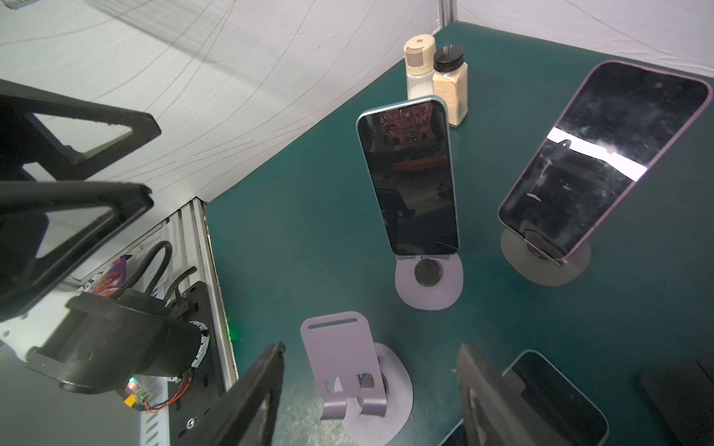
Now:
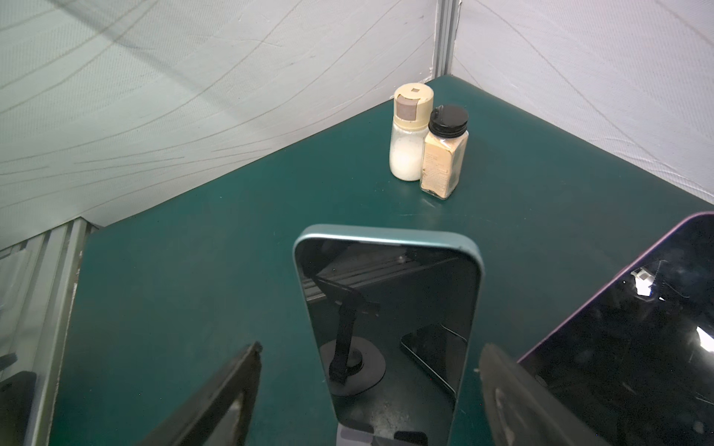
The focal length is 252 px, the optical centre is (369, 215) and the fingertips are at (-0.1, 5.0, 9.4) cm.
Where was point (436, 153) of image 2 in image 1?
[443, 87]
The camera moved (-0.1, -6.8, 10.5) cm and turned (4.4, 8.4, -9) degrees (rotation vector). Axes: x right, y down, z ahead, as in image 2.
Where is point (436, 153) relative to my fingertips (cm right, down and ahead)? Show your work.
In image 1: (443, 87)
Lens distortion: small, but non-square pixels can throw off triangulation
Depth by eye: about 30.1 cm
Right of the camera: about 8.0 cm
Down from the camera: about -6.9 cm
Offset = (right, down, depth) - fingertips = (8.0, -6.9, 30.1) - (-0.1, 5.0, 9.4) = (8.1, -11.9, 20.7) cm
Is that point where the fingertips would close? no
